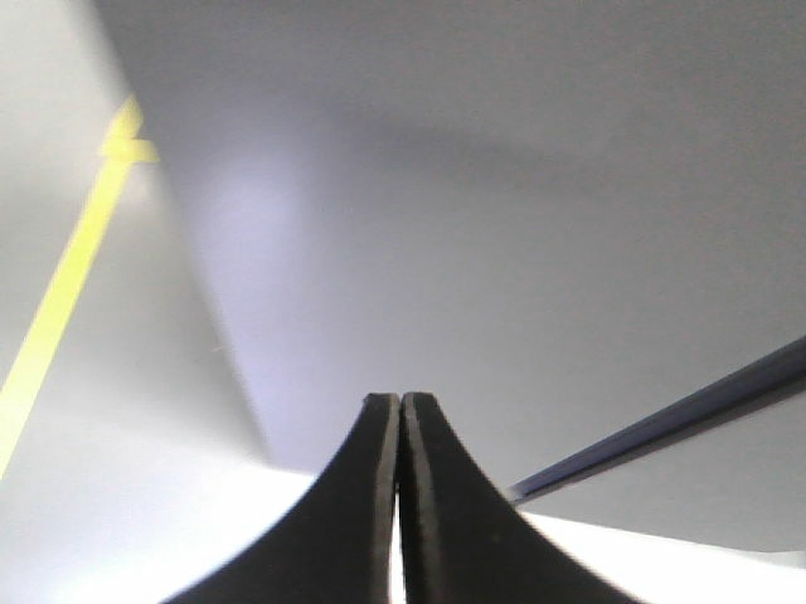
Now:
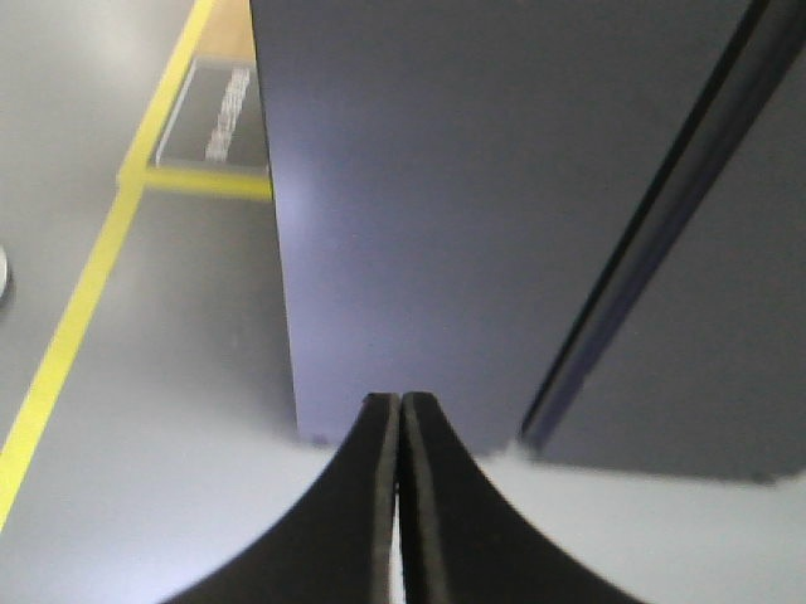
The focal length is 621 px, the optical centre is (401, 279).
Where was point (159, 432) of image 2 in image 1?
[137, 438]
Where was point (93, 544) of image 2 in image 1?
[68, 553]
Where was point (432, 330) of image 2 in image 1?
hidden
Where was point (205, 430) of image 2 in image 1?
[183, 440]
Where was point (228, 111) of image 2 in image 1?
hidden
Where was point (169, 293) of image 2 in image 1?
[154, 282]
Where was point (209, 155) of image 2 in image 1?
hidden
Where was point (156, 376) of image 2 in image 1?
[137, 377]
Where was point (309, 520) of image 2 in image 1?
on the gripper
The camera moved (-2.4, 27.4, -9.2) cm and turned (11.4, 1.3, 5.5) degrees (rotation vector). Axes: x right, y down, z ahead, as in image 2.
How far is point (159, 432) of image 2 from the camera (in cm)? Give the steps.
In image 1: (137, 438)
Lens distortion: small
With the camera's turn undone = (137, 438) rotated by (-11.4, -1.3, -5.5) degrees = (122, 610)
Parallax in y = 610 - 432 = 178 px
Pixels from centre = 610 - 279 = 331 px
Depth = (focal length × move down - pixels from centre × move ahead) / parallax = (621 × 27.4 - 331 × (-9.2)) / 178 = (17015.4 - (-3045.2)) / 178 = 20060.6 / 178 = 112.7 cm
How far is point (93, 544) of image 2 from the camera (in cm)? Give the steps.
In image 1: (68, 553)
Lens distortion: small
With the camera's turn undone = (68, 553) rotated by (-11.4, -1.3, -5.5) degrees = (44, 760)
Parallax in y = 760 - 544 = 216 px
Pixels from centre = 760 - 279 = 481 px
Depth = (focal length × move down - pixels from centre × move ahead) / parallax = (621 × 27.4 - 481 × (-9.2)) / 216 = (17015.4 - (-4425.2)) / 216 = 21440.6 / 216 = 99.3 cm
